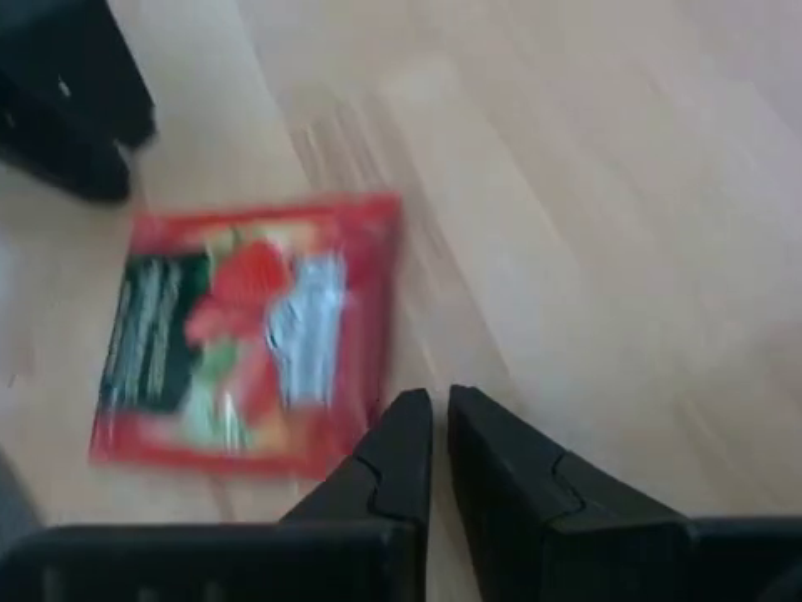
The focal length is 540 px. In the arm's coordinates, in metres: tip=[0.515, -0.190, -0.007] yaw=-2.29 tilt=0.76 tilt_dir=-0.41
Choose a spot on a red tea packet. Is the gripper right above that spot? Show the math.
Red tea packet: at (246, 335)
Spot straight below the gripper: (434, 400)
Offset right in the image ≈ -0.036 m
Offset up in the image ≈ 0.014 m
Image right, in the arm's axes = (cos(yaw), sin(yaw)) = (cos(-2.29), sin(-2.29)) = (-0.659, -0.752)
Image up, in the arm's axes = (-sin(yaw), cos(yaw)) = (0.752, -0.659)
Move = offset right · image right + offset up · image up = -0.036 · (-0.659, -0.752) + 0.014 · (0.752, -0.659) = (0.034, 0.018) m
Goal = tip + move = (0.515, -0.190) + (0.034, 0.018) = (0.549, -0.172) m
Length of the move = √(0.034² + 0.018²) = 0.038 m
Lined up (within 0.02 m)? 0.038 ≥ 0.02, so no
